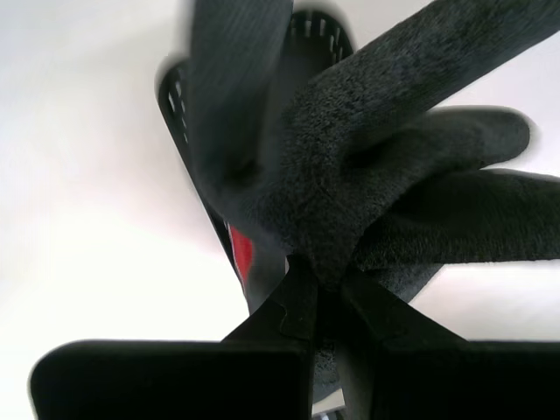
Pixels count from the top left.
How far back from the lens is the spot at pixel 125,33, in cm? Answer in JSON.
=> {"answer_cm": 25.7}
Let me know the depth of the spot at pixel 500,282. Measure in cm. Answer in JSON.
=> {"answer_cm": 28.0}
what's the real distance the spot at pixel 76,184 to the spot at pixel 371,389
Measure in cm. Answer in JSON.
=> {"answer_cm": 30.2}
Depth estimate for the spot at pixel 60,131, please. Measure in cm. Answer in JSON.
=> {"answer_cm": 27.8}
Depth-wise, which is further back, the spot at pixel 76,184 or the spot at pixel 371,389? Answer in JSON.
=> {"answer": "spot at pixel 76,184"}
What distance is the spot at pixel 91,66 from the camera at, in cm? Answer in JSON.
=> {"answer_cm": 26.5}
